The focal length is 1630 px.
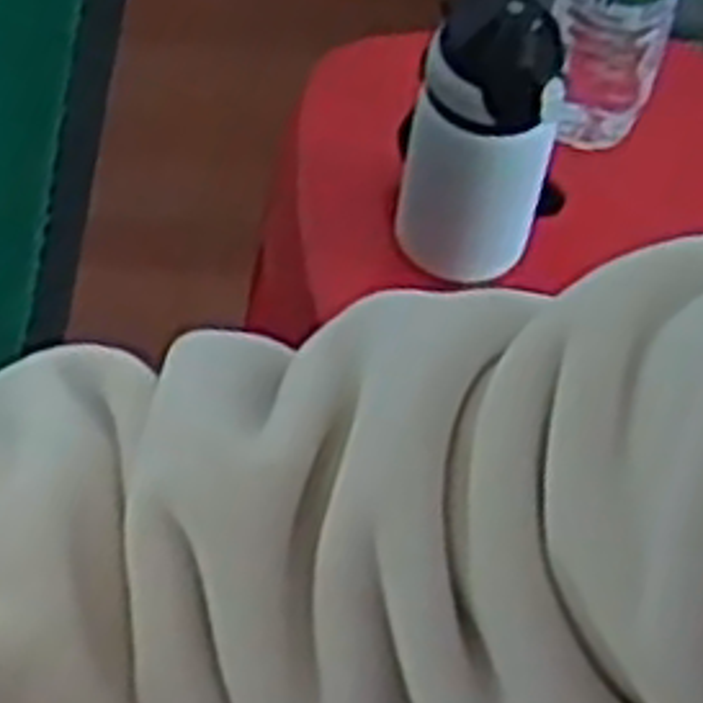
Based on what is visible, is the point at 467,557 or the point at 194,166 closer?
the point at 467,557

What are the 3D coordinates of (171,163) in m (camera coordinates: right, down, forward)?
(-0.163, -0.170, 1.470)

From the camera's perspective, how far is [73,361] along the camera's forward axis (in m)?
0.42

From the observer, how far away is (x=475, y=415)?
1.196 ft

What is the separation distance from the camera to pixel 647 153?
1.34 meters

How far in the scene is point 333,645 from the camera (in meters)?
0.36

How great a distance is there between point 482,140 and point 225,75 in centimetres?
69.9

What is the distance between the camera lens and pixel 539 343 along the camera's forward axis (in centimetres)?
35.3

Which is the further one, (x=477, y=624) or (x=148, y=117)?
(x=148, y=117)

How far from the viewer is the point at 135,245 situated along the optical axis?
4.730 feet

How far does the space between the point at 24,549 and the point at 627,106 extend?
25.57 inches

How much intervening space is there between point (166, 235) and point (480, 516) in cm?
110.3

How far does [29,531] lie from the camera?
0.38 metres

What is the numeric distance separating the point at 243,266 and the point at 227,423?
37.11 inches

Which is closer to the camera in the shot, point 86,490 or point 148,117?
point 86,490

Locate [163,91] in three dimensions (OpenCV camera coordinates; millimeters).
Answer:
(-173, -239, 1496)

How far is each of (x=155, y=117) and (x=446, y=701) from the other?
1184 mm

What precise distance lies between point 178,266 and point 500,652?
1069 millimetres

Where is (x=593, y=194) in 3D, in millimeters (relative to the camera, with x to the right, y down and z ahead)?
(196, -128, 1349)

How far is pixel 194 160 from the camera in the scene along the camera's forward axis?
4.794 feet

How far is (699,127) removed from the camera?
4.405ft
